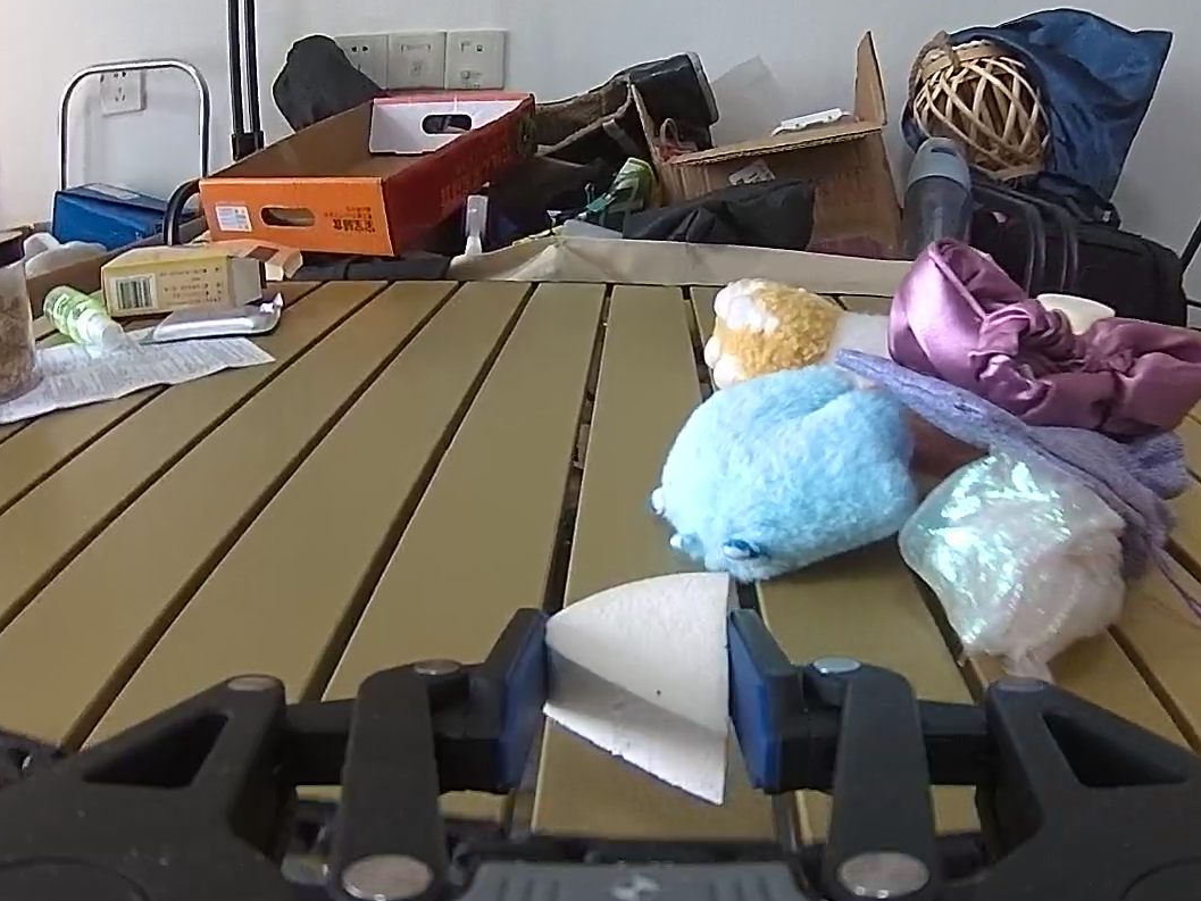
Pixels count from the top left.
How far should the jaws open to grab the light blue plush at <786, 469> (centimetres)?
8.8 centimetres
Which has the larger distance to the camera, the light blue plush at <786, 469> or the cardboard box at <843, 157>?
the cardboard box
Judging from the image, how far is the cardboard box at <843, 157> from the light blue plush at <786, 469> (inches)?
25.0 inches
